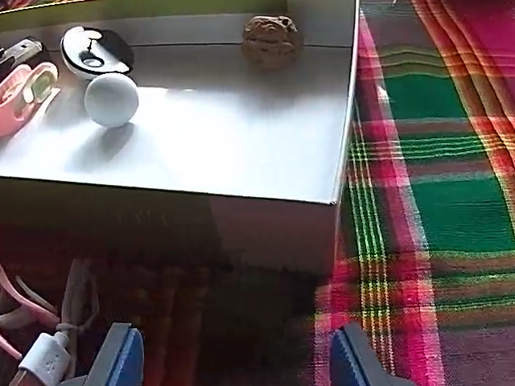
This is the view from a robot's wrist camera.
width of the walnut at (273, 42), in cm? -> 3.0
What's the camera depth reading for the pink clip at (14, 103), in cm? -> 24.0
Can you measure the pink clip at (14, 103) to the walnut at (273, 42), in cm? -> 13.8
